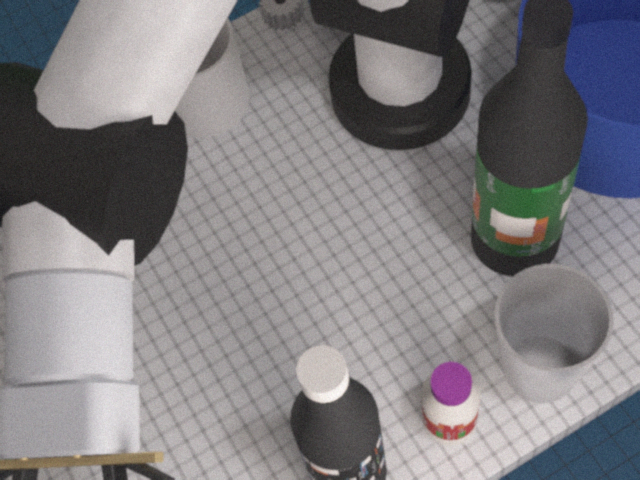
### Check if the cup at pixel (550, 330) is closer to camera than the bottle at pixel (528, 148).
nope

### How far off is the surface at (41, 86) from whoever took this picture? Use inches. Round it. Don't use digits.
twenty-four inches

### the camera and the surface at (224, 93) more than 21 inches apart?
yep

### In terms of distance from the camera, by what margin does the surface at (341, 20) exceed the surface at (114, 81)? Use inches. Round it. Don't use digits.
ten inches

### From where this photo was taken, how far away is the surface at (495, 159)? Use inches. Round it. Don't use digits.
thirty inches

